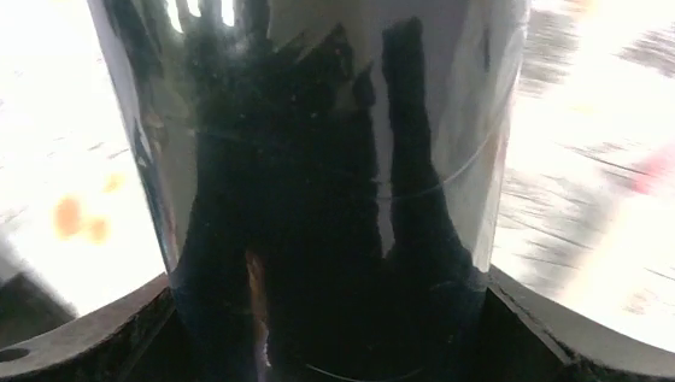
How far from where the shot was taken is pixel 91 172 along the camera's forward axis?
42.0 cm

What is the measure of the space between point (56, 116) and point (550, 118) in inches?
15.72

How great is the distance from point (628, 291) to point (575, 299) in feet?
0.080

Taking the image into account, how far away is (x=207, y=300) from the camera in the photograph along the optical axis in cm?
8.0

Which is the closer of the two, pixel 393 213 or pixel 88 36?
pixel 393 213

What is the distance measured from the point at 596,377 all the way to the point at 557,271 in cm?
21.7

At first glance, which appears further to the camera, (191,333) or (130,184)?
(130,184)

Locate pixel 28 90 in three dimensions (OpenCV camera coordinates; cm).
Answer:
(-28.3, -9.2, 47.5)

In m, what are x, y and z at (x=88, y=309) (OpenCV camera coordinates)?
(-0.189, 0.090, 0.394)

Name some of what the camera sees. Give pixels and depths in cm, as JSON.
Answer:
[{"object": "long glossy black tube", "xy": [328, 204], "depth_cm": 6.6}, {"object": "fern-patterned table", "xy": [665, 82], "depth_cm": 26.0}]

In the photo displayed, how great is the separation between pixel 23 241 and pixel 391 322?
45.6 centimetres

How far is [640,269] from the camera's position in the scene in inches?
9.81

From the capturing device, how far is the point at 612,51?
0.273m

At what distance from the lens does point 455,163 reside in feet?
0.225

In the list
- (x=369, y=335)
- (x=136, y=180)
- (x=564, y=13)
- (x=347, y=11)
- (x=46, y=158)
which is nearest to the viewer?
(x=347, y=11)

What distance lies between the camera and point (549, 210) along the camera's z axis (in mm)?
272

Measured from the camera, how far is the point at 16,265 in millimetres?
437

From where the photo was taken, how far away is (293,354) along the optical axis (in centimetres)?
7.9
